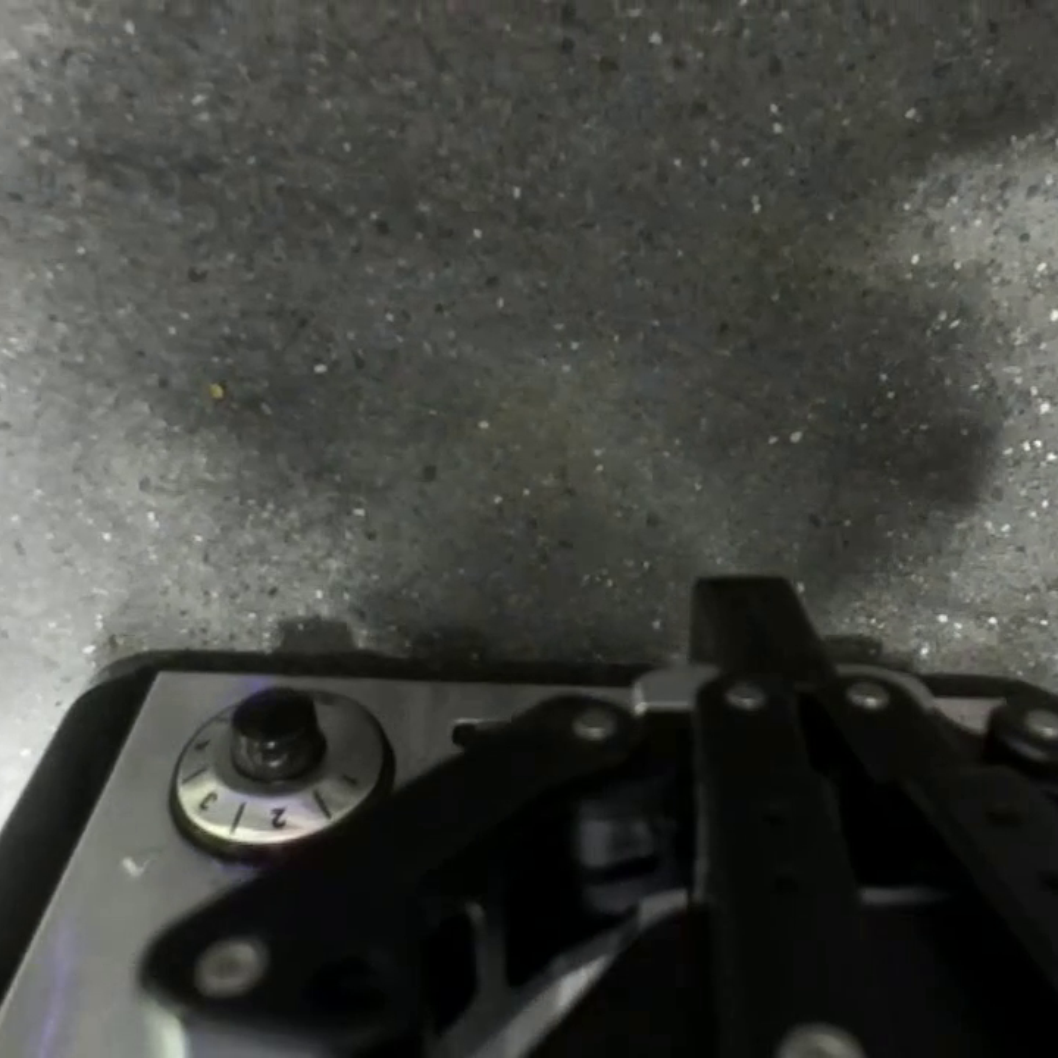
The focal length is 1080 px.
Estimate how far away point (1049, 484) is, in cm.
26.2
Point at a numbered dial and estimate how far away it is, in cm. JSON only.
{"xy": [282, 766], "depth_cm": 24.6}
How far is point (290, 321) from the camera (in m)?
0.239
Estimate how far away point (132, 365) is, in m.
0.246
